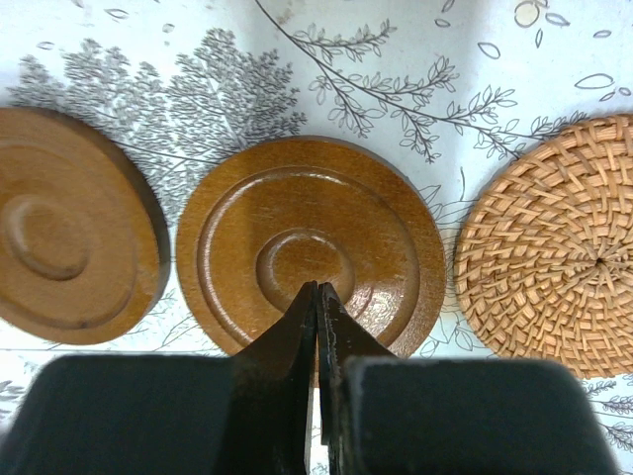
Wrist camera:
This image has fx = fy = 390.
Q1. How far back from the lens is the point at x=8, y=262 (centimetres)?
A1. ~17.5 centimetres

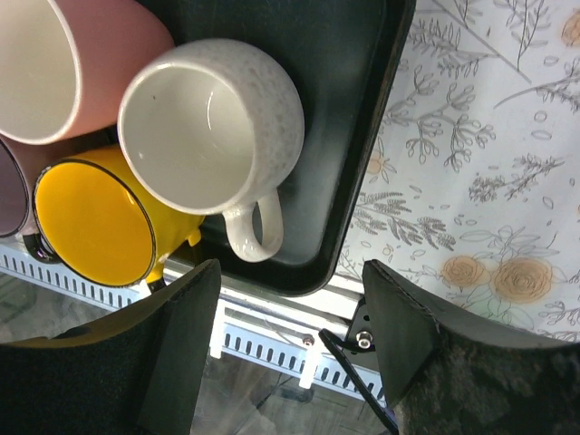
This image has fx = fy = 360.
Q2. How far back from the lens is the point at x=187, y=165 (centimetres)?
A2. ~21.5 centimetres

